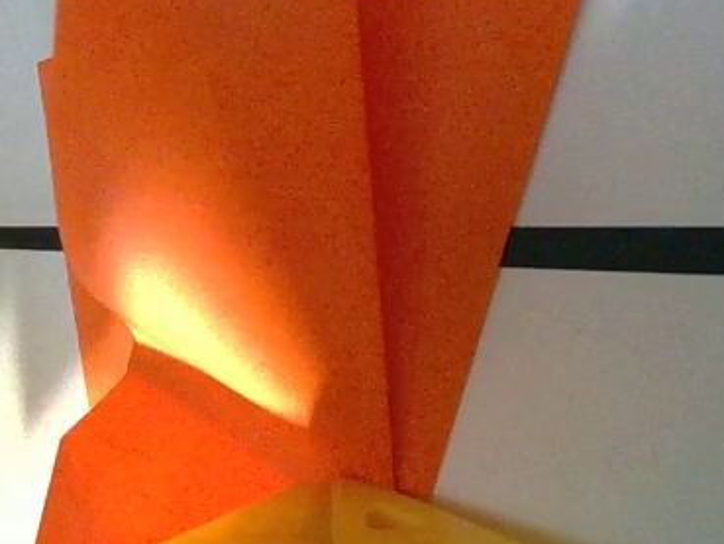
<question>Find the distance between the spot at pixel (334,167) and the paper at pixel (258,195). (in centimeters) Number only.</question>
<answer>1.2</answer>
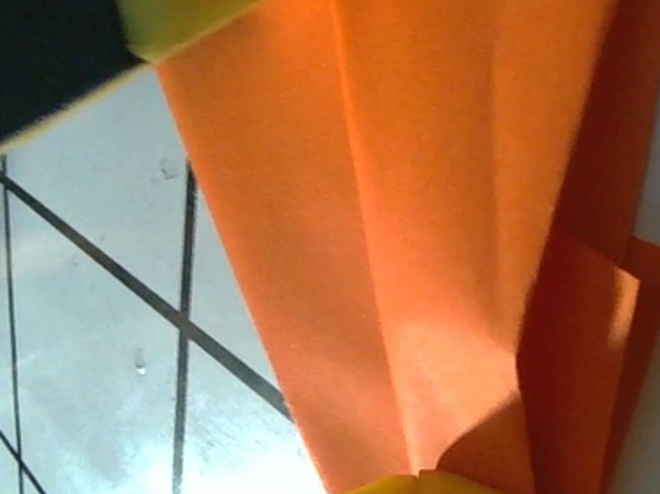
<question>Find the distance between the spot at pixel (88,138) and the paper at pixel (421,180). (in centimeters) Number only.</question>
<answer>10.5</answer>
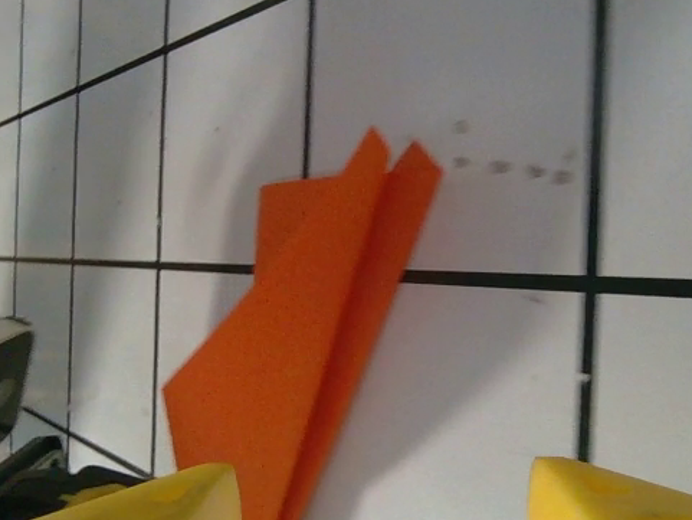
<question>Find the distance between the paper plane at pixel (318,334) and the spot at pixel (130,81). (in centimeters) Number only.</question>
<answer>19.3</answer>
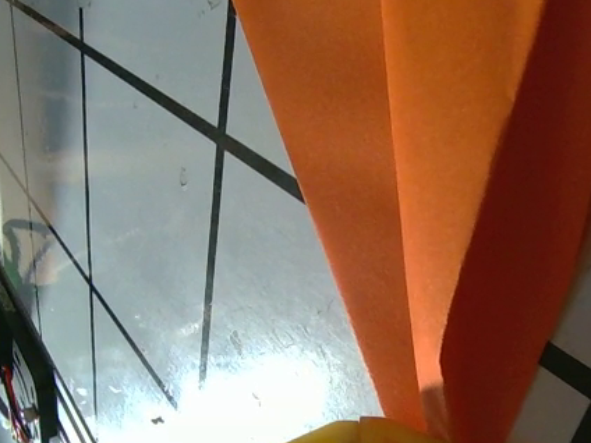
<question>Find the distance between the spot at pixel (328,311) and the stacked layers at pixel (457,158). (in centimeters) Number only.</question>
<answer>5.0</answer>
